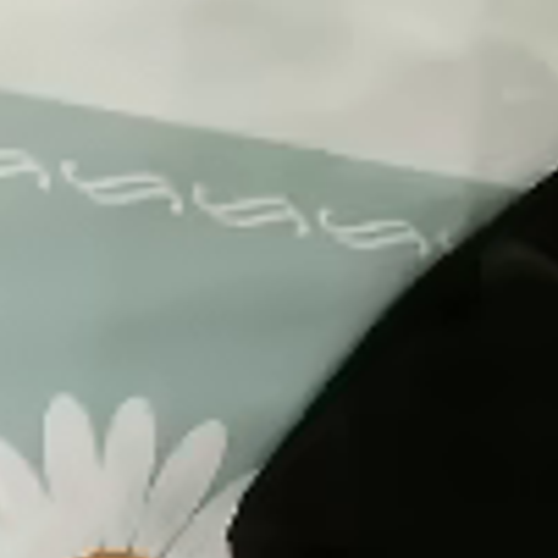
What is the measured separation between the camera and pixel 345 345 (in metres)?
0.357

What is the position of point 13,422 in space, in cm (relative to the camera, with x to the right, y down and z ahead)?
(-6.6, 3.6, 32.7)

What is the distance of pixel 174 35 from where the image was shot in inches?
13.57

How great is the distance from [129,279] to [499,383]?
4.12 inches

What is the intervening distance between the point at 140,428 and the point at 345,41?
0.374 feet

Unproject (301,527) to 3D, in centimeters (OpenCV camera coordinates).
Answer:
(0.6, 6.5, 34.7)

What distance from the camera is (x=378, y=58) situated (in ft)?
1.190

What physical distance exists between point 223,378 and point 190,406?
0.011 metres

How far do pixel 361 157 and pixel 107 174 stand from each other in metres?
0.068

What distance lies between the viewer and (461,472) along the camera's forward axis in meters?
0.362

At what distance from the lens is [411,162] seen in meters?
0.365

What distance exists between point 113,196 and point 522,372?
12.0cm

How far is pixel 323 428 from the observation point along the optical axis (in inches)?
13.82

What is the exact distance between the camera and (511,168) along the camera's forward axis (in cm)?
37.4

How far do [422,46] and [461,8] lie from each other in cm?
1.5

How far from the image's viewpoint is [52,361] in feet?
1.085

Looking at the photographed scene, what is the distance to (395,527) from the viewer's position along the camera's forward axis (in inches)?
14.00

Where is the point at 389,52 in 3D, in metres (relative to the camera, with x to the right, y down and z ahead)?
(0.028, -0.059, 0.364)
